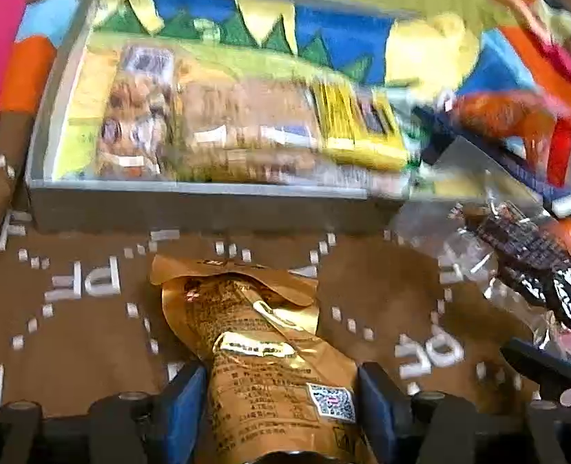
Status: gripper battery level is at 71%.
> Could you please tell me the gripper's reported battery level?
The gripper's battery level is reported as 71%.
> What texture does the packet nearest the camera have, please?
Shiny and crinkled
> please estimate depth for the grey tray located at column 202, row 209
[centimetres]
The grey tray located at column 202, row 209 has a depth from the camera of 24.6 centimeters.
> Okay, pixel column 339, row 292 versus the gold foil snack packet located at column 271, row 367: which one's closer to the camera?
Comparing pixel column 339, row 292 and the gold foil snack packet located at column 271, row 367, the smaller distance from the camera belongs to the gold foil snack packet located at column 271, row 367.
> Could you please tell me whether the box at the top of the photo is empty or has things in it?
The box has several packets in it.
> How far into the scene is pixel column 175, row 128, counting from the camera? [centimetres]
In camera coordinates, pixel column 175, row 128 has a depth of 26.5 centimeters.
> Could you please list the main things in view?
Snack packets, a box, a brown surface, gripper parts
